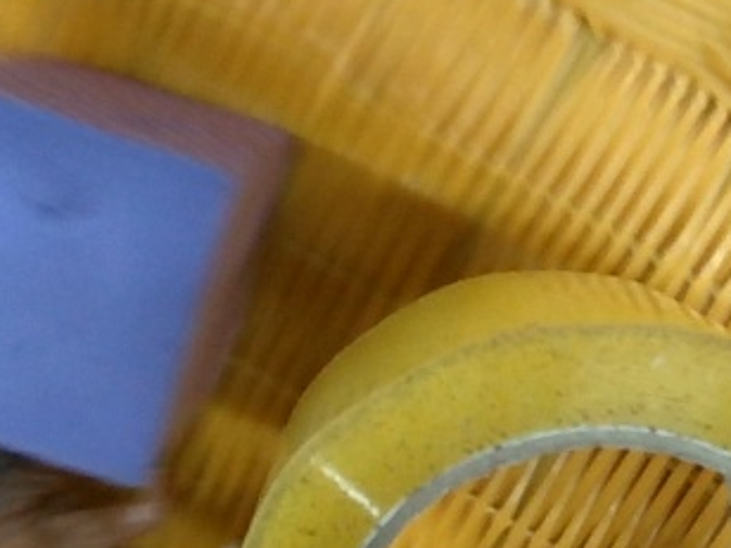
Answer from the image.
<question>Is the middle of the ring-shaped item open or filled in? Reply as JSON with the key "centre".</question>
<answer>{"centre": "open"}</answer>
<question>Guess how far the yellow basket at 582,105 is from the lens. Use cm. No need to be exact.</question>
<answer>19 centimeters</answer>
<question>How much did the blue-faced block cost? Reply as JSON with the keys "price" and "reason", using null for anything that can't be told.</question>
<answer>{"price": null, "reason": "The photo does not show what it cost."}</answer>
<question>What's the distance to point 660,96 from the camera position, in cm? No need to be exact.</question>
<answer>19 centimeters</answer>
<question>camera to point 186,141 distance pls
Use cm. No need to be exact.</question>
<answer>16 centimeters</answer>
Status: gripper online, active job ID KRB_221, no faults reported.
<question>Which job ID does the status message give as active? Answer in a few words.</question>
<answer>Job ID KRB_221</answer>
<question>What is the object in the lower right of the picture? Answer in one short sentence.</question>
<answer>It is a roll of clear, yellowish tape.</answer>
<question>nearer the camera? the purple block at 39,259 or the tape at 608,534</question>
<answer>the purple block</answer>
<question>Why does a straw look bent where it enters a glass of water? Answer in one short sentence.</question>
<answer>Light refracts, or changes direction, as it passes between water and air.</answer>
